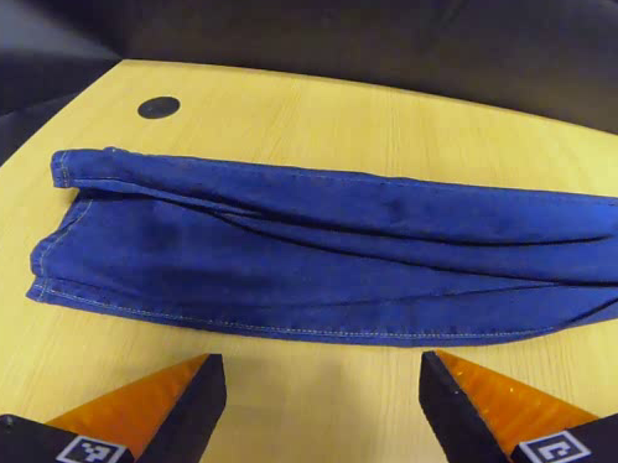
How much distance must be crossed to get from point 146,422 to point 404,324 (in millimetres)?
209

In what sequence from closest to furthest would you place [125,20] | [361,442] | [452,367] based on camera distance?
[452,367], [361,442], [125,20]

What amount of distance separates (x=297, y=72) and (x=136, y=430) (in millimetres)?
525

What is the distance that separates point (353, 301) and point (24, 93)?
588 millimetres

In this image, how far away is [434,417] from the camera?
0.13 meters

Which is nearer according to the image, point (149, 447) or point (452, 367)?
point (149, 447)

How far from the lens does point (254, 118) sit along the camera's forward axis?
1.459 feet

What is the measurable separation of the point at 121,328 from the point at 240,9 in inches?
16.18

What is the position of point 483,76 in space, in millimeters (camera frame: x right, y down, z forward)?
(236, -231, 455)

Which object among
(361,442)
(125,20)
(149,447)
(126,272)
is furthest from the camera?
(125,20)

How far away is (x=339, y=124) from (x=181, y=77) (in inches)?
9.69

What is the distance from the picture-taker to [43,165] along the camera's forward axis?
0.35 metres

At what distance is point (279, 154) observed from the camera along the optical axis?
0.40 meters

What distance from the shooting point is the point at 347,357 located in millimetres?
254

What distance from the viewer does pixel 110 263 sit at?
275 millimetres

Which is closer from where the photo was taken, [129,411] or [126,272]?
[129,411]

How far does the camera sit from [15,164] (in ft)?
1.15

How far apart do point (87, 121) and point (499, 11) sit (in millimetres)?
512

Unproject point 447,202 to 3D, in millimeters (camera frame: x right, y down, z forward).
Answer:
(133, -29, 363)

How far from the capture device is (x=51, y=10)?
0.39 meters

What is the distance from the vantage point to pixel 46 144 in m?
0.38

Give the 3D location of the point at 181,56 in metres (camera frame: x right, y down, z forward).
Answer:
(-0.188, -0.281, 0.498)

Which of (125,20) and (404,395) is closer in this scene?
(404,395)
